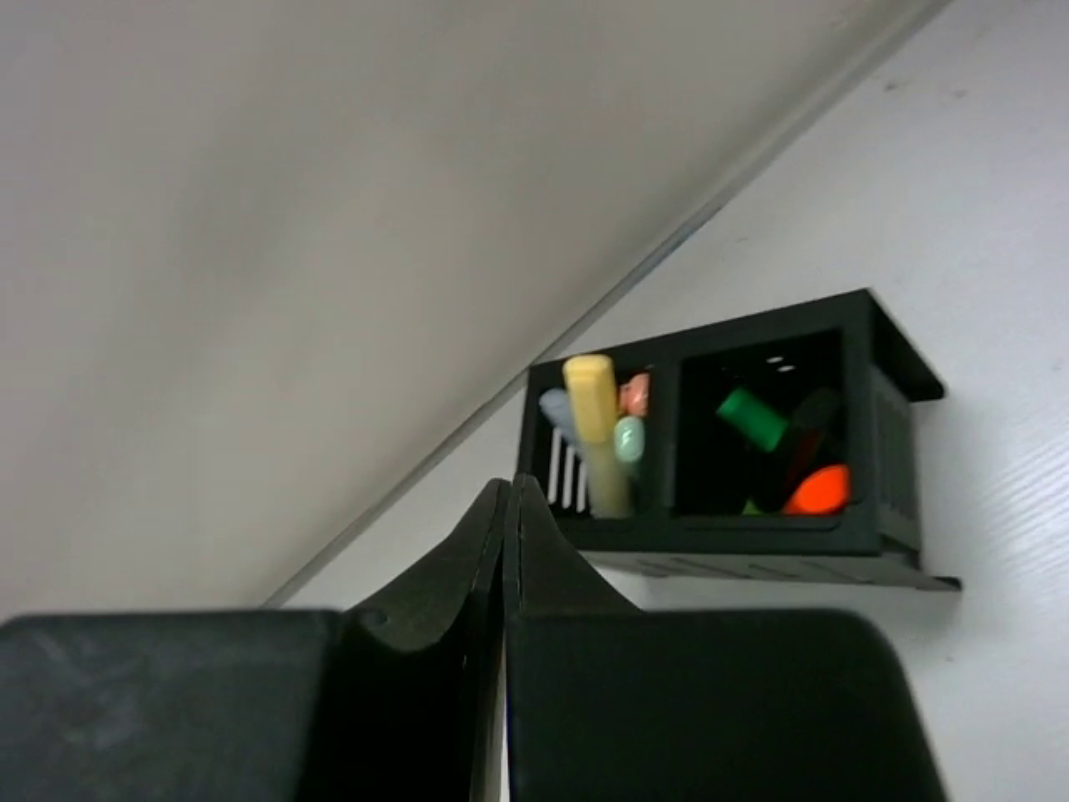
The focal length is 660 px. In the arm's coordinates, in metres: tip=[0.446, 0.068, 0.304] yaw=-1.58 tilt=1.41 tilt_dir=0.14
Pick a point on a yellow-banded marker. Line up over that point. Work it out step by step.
Yellow-banded marker: at (588, 375)
Where the gripper would land: (907, 628)
Offset right in the image ≈ -0.072 m
Offset up in the image ≈ 0.110 m
Image right, in the arm's axes = (cos(yaw), sin(yaw)) = (cos(-1.58), sin(-1.58)) = (-0.009, -1.000)
Image up, in the arm's axes = (-sin(yaw), cos(yaw)) = (1.000, -0.009)
Move = offset right × image right + offset up × image up = -0.072 × (-0.009, -1.000) + 0.110 × (1.000, -0.009) = (0.111, 0.071) m
Goal = tip + move = (0.446, 0.068) + (0.111, 0.071) = (0.557, 0.139) m
Length of the move = √(0.111² + 0.071²) = 0.132 m
Already lined up (within 0.02 m)? 0.132 ≥ 0.02, so no
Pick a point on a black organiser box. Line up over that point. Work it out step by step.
Black organiser box: at (837, 343)
Where the gripper would land: (907, 628)
Offset right in the image ≈ 0.034 m (as if seen from straight overhead; perspective puts the point's pixel left of the landing spot)
Offset up in the image ≈ 0.094 m
Image right, in the arm's axes = (cos(yaw), sin(yaw)) = (cos(-1.58), sin(-1.58)) = (-0.009, -1.000)
Image up, in the arm's axes = (-sin(yaw), cos(yaw)) = (1.000, -0.009)
Move = offset right × image right + offset up × image up = 0.034 × (-0.009, -1.000) + 0.094 × (1.000, -0.009) = (0.094, -0.035) m
Goal = tip + move = (0.446, 0.068) + (0.094, -0.035) = (0.540, 0.033) m
Length of the move = √(0.094² + (-0.035)²) = 0.100 m
Already lined up (within 0.02 m)? 0.100 ≥ 0.02, so no
